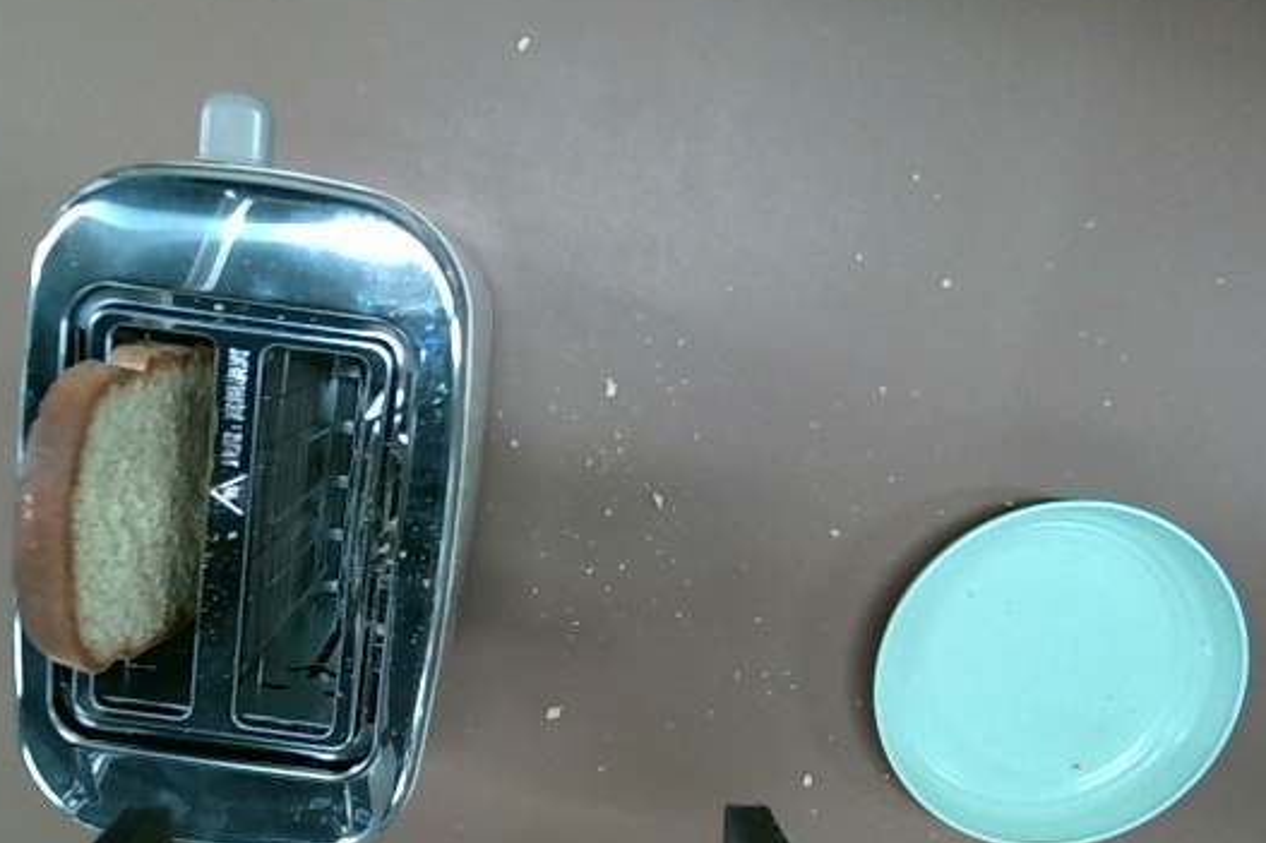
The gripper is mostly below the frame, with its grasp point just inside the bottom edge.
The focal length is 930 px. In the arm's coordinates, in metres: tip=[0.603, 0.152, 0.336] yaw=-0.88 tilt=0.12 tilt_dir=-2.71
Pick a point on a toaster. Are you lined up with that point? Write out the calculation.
Toaster: pixel (270, 726)
Where the gripper would land: (511, 457)
Offset right in the picture ~ -0.082 m
Offset up in the picture ~ -0.063 m
Picture right, in the arm's axes = (cos(yaw), sin(yaw)) = (cos(-0.88), sin(-0.88)) = (0.637, -0.771)
Picture up, in the arm's axes = (-sin(yaw), cos(yaw)) = (0.771, 0.637)
Move = offset right * picture right + offset up * picture up = -0.082 * (0.637, -0.771) + (-0.063) * (0.771, 0.637) = (-0.101, 0.023) m
New position = tip + move = (0.603, 0.152) + (-0.101, 0.023) = (0.502, 0.175) m
Distance to move = sqrt((-0.101)**2 + 0.023**2) = 0.104 m
Lined up (within 0.02 m)? 0.104 >= 0.02, so no
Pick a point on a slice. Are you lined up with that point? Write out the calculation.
Slice: pixel (114, 464)
Where the gripper would land: (511, 457)
Offset right in the picture ~ -0.117 m
Offset up in the picture ~ 0.039 m
Picture right, in the arm's axes = (cos(yaw), sin(yaw)) = (cos(-0.88), sin(-0.88)) = (0.637, -0.771)
Picture up, in the arm's axes = (-sin(yaw), cos(yaw)) = (0.771, 0.637)
Move = offset right * picture right + offset up * picture up = -0.117 * (0.637, -0.771) + 0.039 * (0.771, 0.637) = (-0.044, 0.115) m
New position = tip + move = (0.603, 0.152) + (-0.044, 0.115) = (0.559, 0.267) m
Distance to move = sqrt((-0.044)**2 + 0.115**2) = 0.123 m
Lined up (within 0.02 m)? 0.123 >= 0.02, so no
